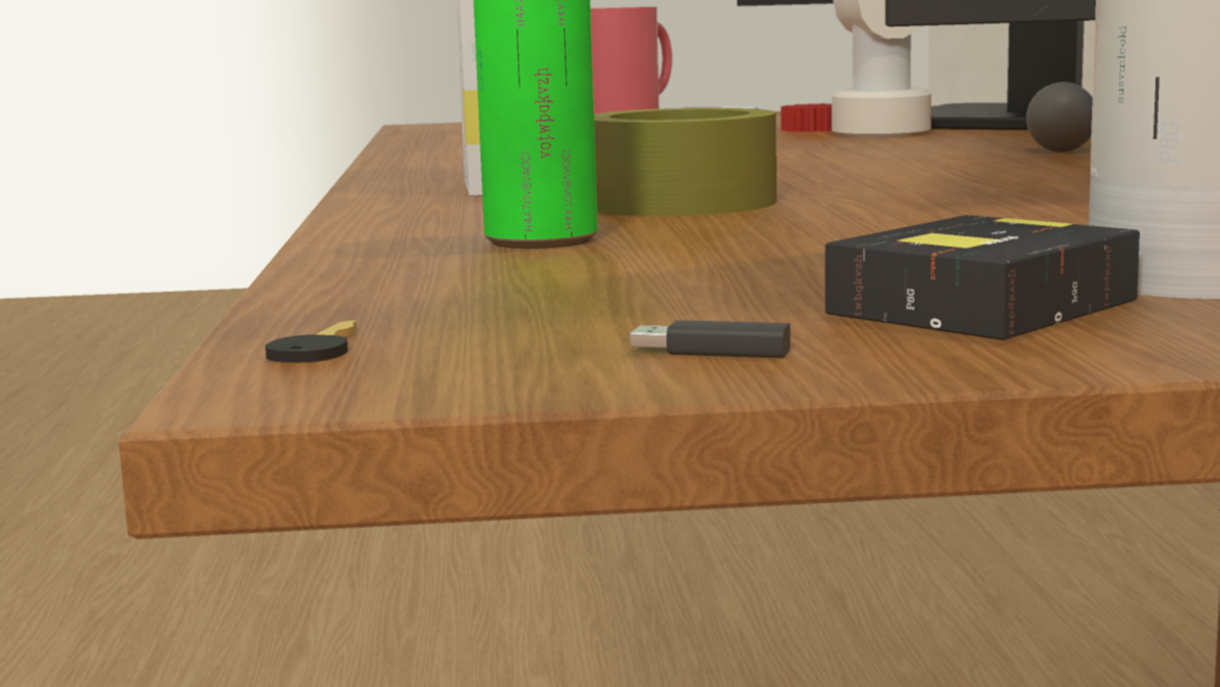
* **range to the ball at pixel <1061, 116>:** 1055 mm
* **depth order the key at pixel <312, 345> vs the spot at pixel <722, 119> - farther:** The spot at pixel <722, 119>
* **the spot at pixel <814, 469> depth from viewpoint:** 443 mm
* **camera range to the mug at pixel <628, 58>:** 1424 mm
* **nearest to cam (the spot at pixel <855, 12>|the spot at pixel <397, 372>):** The spot at pixel <397, 372>
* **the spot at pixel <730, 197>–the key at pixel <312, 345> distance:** 358 mm
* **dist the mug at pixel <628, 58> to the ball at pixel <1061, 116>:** 475 mm
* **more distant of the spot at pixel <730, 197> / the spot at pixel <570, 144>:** The spot at pixel <730, 197>
